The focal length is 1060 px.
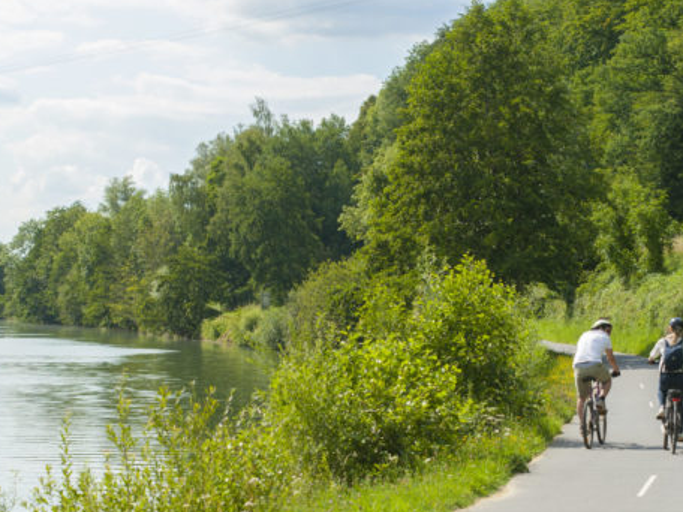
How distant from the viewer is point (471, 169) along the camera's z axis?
38.8 meters

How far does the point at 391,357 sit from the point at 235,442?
3633 mm

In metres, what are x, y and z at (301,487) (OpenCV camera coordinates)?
(-0.45, 2.61, 12.01)

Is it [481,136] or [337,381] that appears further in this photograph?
[481,136]

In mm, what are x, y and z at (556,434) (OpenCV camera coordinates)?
(3627, 3021, 17761)

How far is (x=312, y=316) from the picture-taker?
59.8 metres

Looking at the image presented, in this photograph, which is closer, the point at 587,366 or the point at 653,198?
the point at 587,366

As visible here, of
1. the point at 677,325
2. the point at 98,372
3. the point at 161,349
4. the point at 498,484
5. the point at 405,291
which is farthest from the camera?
the point at 161,349

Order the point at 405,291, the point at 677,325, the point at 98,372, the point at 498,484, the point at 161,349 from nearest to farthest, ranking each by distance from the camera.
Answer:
the point at 498,484, the point at 677,325, the point at 405,291, the point at 98,372, the point at 161,349

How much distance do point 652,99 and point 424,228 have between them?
20426 mm

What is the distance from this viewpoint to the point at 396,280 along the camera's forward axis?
3761cm

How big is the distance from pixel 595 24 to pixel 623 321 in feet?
117

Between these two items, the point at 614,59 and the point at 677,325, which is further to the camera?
the point at 614,59

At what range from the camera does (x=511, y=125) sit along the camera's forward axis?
3887 cm

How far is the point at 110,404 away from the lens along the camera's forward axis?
122ft

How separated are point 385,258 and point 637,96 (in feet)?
72.7

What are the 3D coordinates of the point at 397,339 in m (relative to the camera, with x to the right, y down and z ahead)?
(0.94, 1.40, 17.77)

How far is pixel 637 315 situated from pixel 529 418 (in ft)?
71.8

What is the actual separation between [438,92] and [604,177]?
812 centimetres

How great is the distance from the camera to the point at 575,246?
39172mm

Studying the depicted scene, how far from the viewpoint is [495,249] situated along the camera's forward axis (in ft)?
126

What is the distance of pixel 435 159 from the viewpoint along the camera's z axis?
128 ft

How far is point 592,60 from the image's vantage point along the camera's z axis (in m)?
70.5
